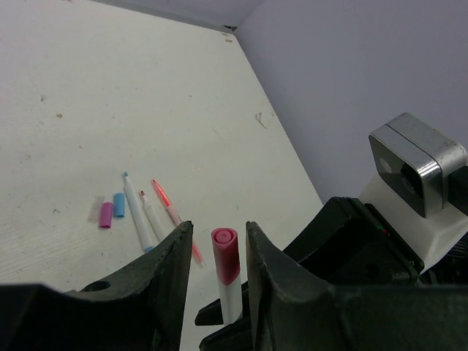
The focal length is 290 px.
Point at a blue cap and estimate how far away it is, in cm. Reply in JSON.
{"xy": [119, 197], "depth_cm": 36.3}
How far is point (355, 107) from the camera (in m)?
0.70
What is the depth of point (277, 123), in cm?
75.4
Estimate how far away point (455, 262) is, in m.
0.18
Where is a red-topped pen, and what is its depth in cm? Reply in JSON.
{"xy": [171, 210], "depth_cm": 41.2}
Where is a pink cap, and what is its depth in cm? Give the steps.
Pixel: (223, 238)
Edge pixels: (214, 257), (238, 255)
Size in the image = sqrt((238 - 214)^2 + (257 - 255)^2) = 24 px
True size ≈ 1.2 cm
Depth = focal length * true size / size in the image = 290 * 1.2 / 24 = 14.5 cm
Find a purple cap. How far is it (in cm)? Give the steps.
Pixel: (106, 210)
Edge pixels: (104, 228), (107, 201)
Size in the image = sqrt((107 - 104)^2 + (228 - 201)^2) = 27 px
True size ≈ 3.2 cm
Depth = focal length * true size / size in the image = 290 * 3.2 / 27 = 34.4 cm
